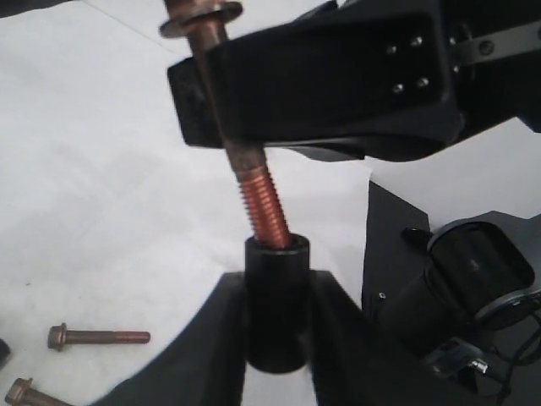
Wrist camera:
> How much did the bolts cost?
I can't tell from the photo.
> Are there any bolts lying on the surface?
Yes, there are bolts lying on the surface at the lower left.
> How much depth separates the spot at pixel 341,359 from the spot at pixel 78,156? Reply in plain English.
Something like 35.5 centimetres.
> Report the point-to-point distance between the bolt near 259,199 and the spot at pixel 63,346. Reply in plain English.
approx 26.9 centimetres
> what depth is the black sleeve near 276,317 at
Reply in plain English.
Depth: 10.4 centimetres.
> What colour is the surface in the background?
The surface is white or pale grey.
